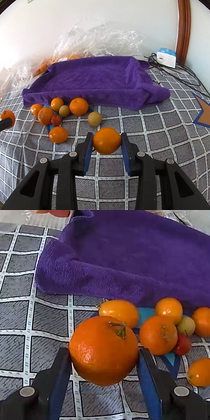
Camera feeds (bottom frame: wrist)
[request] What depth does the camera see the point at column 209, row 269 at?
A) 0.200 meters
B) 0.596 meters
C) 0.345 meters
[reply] C
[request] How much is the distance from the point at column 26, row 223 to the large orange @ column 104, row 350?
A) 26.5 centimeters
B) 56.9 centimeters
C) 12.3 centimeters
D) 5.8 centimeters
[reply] A
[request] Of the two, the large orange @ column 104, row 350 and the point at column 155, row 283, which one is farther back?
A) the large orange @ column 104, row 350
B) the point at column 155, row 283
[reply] B
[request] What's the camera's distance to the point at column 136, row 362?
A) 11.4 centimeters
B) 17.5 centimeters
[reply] A
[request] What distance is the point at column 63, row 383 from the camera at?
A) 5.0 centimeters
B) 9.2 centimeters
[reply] B
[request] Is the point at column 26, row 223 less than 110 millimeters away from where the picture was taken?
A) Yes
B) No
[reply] B
